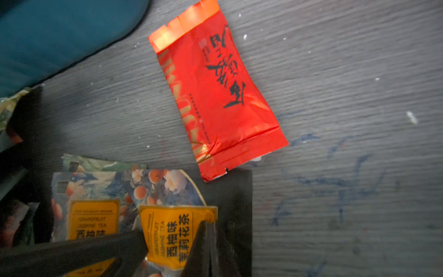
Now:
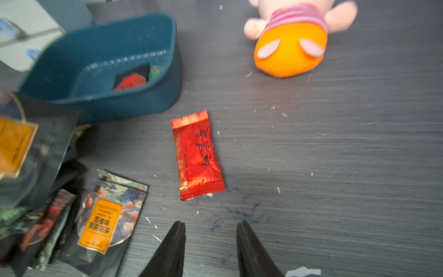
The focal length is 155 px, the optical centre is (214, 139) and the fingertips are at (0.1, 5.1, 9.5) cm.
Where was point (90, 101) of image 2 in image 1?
out of view
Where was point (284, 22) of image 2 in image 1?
out of view
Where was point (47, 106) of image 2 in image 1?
out of view
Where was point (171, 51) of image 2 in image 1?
out of view
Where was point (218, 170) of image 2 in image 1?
[267, 108]
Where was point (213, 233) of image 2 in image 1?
[280, 228]
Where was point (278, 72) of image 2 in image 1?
out of view
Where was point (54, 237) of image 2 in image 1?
out of view
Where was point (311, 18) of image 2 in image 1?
out of view
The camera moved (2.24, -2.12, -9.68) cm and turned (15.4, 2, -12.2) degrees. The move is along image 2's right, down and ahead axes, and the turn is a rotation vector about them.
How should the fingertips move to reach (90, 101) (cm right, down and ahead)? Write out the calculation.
Match in image 1: out of view, so can't triangulate
Estimated depth ≈ 20.2 cm
Right of the camera ≈ -16.1 cm
Down from the camera ≈ -4.6 cm
Offset = (right, down, depth) - fingertips = (-16.1, -4.6, 20.2) - (0.1, 5.1, 9.5) = (-16.2, -9.7, 10.7) cm
Between the fingers? no
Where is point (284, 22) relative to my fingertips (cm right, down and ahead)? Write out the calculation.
Match in image 1: out of view, so can't triangulate
Estimated depth ≈ 19.7 cm
Right of the camera ≈ 8.9 cm
Down from the camera ≈ -13.9 cm
Offset = (right, down, depth) - fingertips = (8.9, -13.9, 19.7) - (0.1, 5.1, 9.5) = (8.8, -19.0, 10.2) cm
Between the fingers? no
